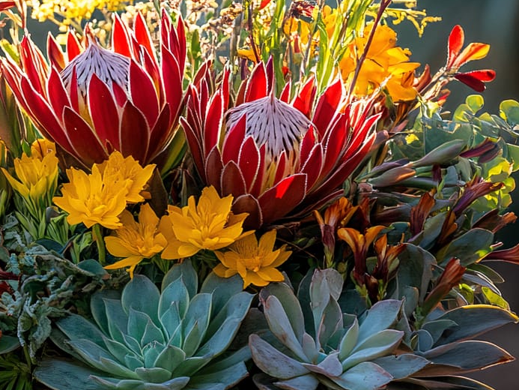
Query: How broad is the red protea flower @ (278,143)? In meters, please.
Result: 0.14
